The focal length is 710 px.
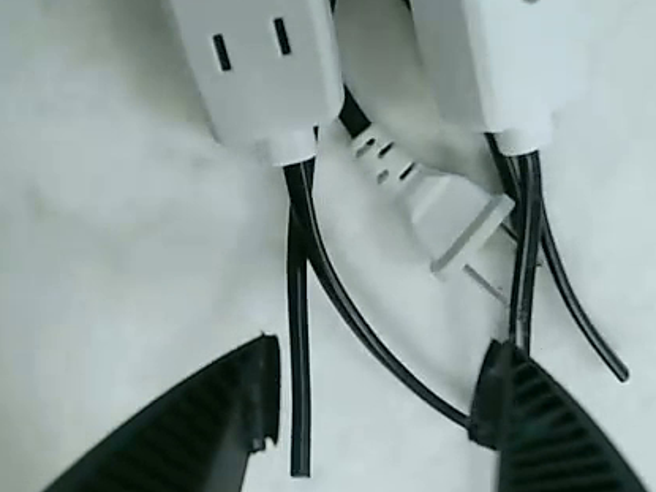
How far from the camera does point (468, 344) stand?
7.21 inches

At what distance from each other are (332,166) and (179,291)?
0.048m

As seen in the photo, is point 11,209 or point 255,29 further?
point 11,209

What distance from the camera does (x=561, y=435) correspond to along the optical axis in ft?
0.330

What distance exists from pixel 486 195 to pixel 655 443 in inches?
3.54

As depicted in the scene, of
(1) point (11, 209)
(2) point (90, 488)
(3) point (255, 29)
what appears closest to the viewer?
(2) point (90, 488)

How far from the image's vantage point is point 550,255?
17.4cm

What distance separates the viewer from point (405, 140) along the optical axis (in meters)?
0.167

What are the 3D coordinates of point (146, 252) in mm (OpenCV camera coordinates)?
(-43, 2, 169)

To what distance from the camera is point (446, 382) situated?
0.609ft

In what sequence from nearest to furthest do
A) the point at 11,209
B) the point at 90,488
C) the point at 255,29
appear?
the point at 90,488, the point at 255,29, the point at 11,209

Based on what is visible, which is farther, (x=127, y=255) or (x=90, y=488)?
(x=127, y=255)

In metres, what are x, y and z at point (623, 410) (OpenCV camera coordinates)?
(0.080, 0.045, 0.192)

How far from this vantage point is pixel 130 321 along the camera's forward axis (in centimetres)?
17.3

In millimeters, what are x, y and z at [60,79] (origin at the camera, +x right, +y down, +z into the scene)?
(-58, -36, 157)

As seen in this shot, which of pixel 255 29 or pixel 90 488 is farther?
pixel 255 29

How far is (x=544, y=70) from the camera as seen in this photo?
140mm

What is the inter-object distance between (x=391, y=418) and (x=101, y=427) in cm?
7.5

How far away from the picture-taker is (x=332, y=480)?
19.1 cm

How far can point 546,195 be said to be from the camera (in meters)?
0.174

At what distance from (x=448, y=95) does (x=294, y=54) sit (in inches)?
1.33

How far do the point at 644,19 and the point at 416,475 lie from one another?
12.7 cm

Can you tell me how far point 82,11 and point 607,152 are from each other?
0.123 meters
